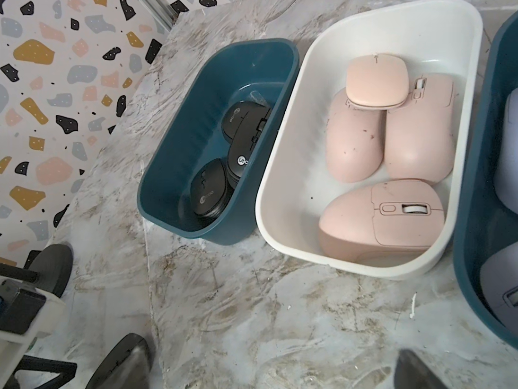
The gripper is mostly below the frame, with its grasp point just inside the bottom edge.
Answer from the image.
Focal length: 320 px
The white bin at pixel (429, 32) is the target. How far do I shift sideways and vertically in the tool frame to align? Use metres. You'd move 0.150 metres right and 0.076 metres up.
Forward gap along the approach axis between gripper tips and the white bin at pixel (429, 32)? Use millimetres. Still 278 millimetres.
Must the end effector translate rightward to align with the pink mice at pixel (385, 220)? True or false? True
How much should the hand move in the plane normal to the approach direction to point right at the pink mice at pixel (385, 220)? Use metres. It's 0.088 metres right and 0.047 metres down.
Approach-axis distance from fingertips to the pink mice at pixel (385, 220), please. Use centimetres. Roughly 15.6 centimetres ahead of the tips.
